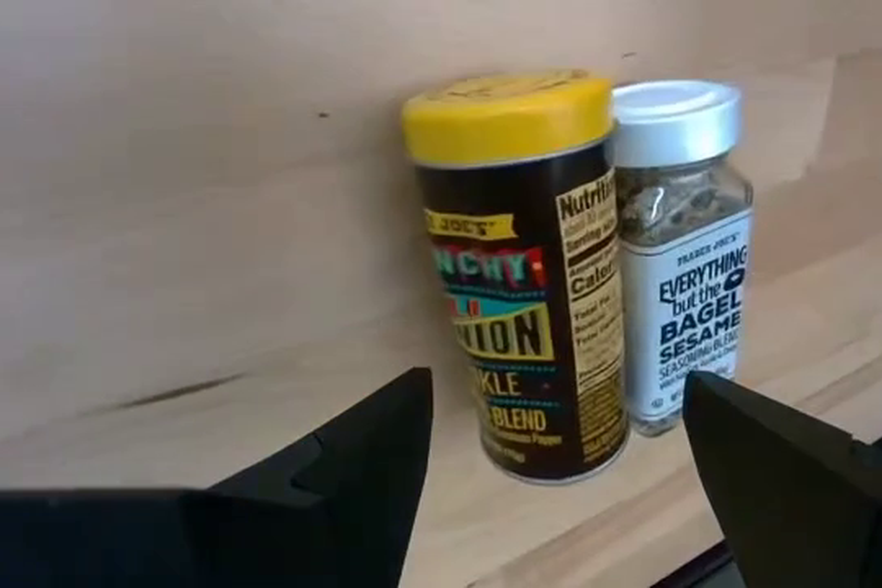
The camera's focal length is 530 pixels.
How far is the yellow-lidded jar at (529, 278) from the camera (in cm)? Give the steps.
Real size ≈ 4.4 cm
Endpoints: (445, 289), (617, 268)
Size in the image = √((617 - 445)² + (289 - 268)²) = 173 px
Depth = focal length · real size / size in the image = 530 · 4.4 / 173 = 13.5 cm
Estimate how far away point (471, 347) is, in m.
0.142
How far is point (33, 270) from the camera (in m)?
0.116
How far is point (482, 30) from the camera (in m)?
0.142
